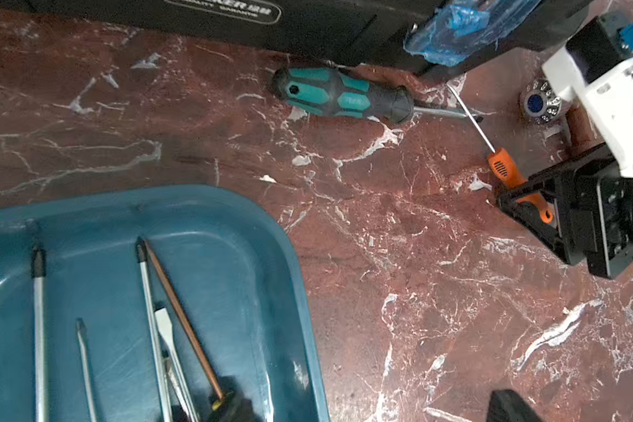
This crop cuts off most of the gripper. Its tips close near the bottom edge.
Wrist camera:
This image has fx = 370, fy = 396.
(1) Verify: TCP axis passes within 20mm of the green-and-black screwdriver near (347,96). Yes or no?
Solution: No.
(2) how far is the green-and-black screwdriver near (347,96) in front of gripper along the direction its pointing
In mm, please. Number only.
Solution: 183
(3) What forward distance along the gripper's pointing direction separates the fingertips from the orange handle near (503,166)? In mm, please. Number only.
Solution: 238
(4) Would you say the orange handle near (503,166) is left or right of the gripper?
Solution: right
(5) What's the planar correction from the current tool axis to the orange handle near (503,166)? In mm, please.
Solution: 117 right, 35 down
